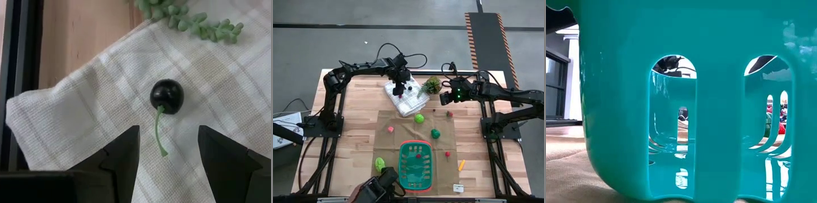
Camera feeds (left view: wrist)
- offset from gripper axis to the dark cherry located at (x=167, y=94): left: 0.3 centimeters, up: 1.8 centimeters
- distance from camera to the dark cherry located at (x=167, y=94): 12.5 centimeters
